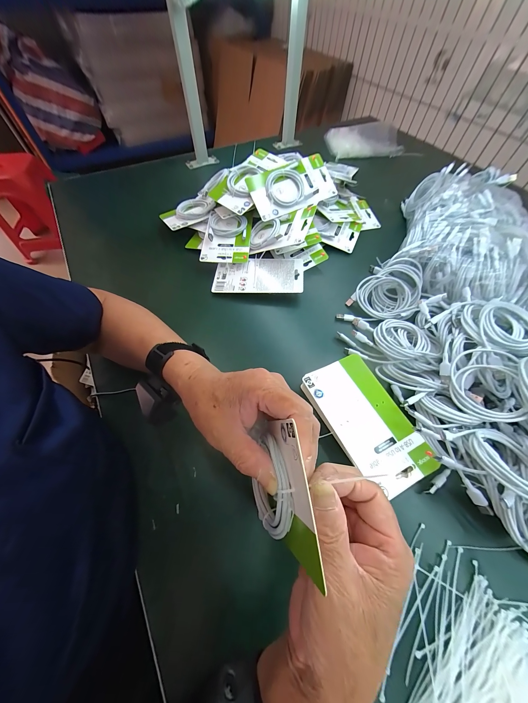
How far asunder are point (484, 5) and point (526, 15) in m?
0.131

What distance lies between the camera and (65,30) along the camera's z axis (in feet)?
4.422

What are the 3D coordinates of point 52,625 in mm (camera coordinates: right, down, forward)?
(-160, 208, 181)

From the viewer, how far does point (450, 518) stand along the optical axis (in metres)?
0.292

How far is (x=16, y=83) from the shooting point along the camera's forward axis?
1376 mm

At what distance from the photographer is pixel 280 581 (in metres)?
0.267

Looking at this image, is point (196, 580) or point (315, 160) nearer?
point (196, 580)

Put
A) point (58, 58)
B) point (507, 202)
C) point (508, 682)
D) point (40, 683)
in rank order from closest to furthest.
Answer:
point (40, 683) < point (508, 682) < point (507, 202) < point (58, 58)

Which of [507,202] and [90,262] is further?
[90,262]

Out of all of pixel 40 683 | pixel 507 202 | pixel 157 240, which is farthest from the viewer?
pixel 157 240

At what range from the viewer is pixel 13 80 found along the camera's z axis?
4.436 ft

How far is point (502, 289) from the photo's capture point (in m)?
0.377

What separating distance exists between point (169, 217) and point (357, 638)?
0.697 meters

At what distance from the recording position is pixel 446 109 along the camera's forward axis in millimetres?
957

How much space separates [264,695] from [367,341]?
0.385 metres

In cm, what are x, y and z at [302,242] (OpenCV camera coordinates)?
(7.8, -22.2, 48.5)

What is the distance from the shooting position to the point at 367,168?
30.35 inches

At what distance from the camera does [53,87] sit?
1457 millimetres

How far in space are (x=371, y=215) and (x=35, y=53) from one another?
2192 mm

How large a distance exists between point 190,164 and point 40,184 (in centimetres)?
107.1

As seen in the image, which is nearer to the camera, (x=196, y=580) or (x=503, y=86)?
(x=196, y=580)

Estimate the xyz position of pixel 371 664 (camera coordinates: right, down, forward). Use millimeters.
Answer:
(62, 181, 138)

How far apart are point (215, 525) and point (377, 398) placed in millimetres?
273
